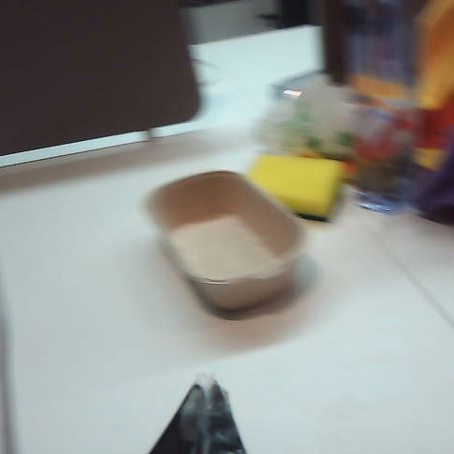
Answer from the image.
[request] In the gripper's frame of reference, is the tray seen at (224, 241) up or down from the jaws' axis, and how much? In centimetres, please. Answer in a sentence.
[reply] The up/down offset of the tray seen at (224, 241) from the tool axis, in the gripper's frame, is 16.2 centimeters down.
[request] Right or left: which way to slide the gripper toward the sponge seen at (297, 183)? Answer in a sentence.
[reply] I'm going with right.
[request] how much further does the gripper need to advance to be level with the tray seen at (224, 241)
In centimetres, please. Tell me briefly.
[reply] Around 30.3 centimeters to go.
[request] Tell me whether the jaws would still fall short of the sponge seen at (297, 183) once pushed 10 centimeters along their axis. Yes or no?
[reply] Yes.
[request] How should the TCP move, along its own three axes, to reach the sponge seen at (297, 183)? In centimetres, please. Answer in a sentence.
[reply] The gripper should go 5.9 centimeters to the right, 11.8 centimeters down and 35.1 centimeters forward.
